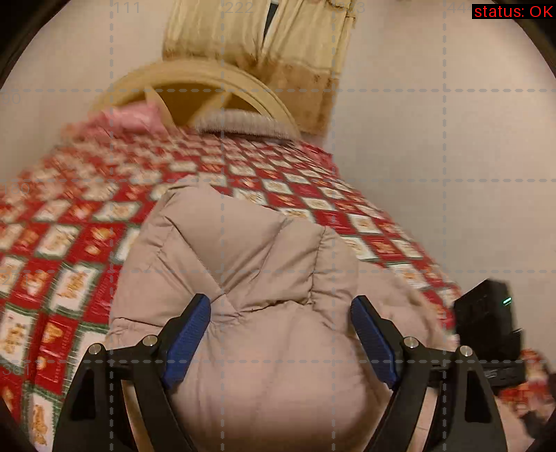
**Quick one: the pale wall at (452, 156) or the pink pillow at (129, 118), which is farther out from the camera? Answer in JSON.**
{"result": "pale wall"}

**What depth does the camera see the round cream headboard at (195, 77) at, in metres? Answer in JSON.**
{"result_m": 1.051}

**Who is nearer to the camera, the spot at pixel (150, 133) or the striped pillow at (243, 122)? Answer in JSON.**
{"result": "spot at pixel (150, 133)"}

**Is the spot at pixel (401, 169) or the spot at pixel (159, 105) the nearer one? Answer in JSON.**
{"result": "spot at pixel (159, 105)"}

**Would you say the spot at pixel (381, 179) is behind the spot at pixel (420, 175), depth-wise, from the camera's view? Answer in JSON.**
{"result": true}

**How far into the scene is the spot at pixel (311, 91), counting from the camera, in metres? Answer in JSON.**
{"result_m": 1.336}

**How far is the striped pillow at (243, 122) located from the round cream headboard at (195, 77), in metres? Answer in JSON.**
{"result_m": 0.559}

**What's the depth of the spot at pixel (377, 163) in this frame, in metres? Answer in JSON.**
{"result_m": 1.523}

